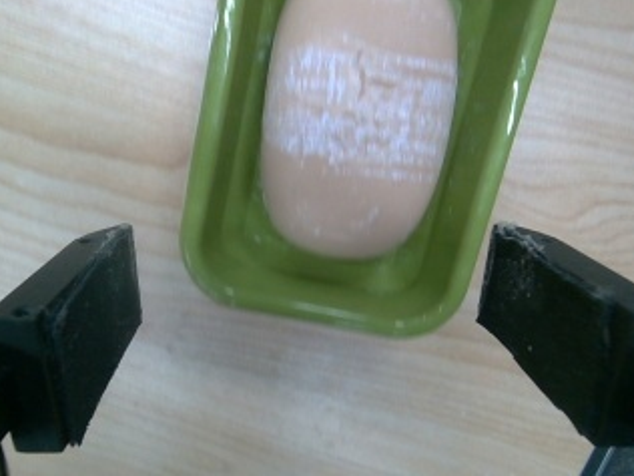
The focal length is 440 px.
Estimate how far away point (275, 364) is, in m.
0.182
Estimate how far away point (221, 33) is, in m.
0.117
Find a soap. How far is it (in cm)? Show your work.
Pixel: (360, 103)
Opposite edges: (263, 126), (448, 126)
Span in pixels = 448 - 263 = 185 px
Physical span ≈ 5.1 cm
Depth = focal length * physical span / span in pixels = 440 * 5.1 / 185 = 12.1 cm
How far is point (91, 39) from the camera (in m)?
0.151
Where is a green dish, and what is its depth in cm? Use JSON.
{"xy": [392, 294], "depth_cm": 14.5}
